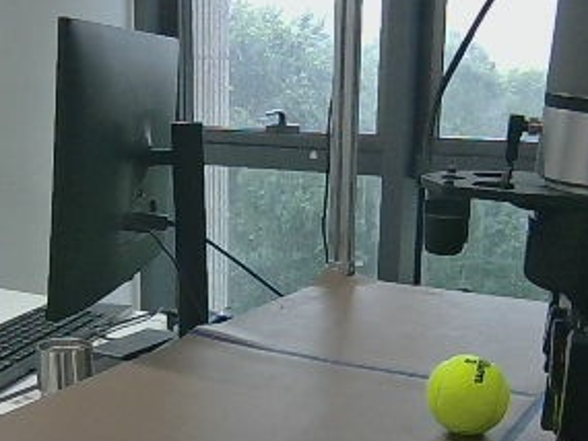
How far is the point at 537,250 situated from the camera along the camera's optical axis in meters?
0.521

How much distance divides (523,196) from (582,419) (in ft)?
0.390

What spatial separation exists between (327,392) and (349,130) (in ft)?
1.807

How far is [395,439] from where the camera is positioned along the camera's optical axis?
2.582ft

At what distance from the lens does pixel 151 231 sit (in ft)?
4.161

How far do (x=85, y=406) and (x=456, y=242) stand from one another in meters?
0.447

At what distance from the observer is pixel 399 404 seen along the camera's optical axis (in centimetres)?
86.9

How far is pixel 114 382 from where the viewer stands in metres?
0.915

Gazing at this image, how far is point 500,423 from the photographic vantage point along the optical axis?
83.2cm

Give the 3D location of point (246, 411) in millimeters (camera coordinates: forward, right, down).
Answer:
(845, -42, 170)

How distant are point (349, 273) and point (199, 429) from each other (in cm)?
63.3

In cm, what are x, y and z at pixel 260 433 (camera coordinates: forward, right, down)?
(78.9, -2.7, 17.8)

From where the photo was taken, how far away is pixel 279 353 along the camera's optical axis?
1.028 metres

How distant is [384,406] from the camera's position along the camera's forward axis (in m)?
0.867

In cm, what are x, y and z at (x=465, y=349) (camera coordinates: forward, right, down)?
(106.1, 18.9, 14.3)

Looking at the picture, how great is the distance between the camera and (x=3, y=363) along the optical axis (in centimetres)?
122.8
